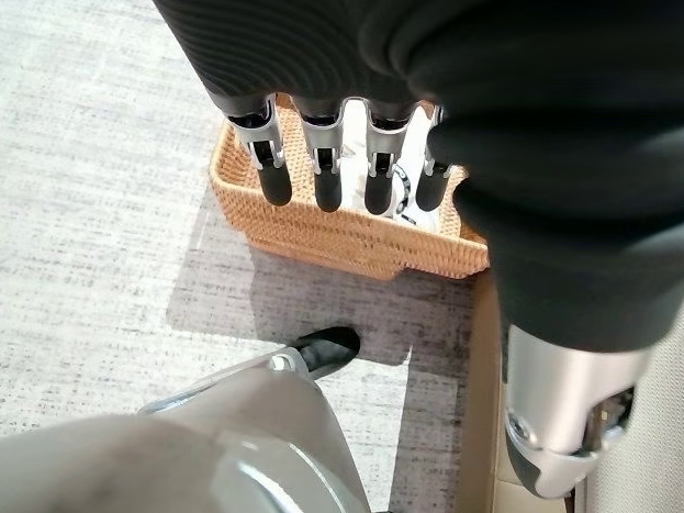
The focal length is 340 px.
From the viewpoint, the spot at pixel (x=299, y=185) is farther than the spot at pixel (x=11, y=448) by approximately 40.2cm.
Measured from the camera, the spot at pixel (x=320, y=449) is 17.0cm away.
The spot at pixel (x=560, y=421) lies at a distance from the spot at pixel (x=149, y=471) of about 10.5cm.
